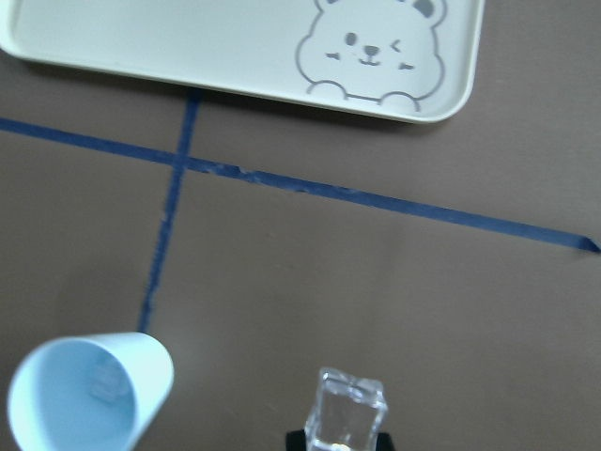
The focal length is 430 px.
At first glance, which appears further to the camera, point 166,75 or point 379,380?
point 166,75

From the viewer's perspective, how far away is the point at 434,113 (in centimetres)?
32.6

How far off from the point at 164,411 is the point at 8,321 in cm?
14.2

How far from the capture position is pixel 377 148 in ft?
1.08

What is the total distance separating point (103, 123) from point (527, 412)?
15.17 inches

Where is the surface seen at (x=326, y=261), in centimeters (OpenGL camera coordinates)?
(1.8, -2.8, -32.6)

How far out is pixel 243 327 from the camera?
32.6 cm

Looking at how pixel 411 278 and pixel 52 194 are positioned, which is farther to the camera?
pixel 52 194

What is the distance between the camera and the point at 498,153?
32.4 cm

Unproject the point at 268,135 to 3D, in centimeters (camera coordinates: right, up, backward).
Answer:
(-2.6, 6.8, -33.6)

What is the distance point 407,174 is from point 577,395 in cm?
19.7

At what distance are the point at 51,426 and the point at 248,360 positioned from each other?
0.13m

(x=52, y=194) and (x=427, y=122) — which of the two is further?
(x=52, y=194)

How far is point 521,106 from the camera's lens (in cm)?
32.5

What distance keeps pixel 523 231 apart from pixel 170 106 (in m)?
0.28

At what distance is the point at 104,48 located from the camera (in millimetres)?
350

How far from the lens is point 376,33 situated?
336 mm

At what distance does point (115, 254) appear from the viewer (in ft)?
1.10

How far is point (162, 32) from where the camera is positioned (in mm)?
348

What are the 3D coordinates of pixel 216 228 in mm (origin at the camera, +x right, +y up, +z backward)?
(-65, -4, -333)

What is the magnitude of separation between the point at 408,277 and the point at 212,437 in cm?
18.7
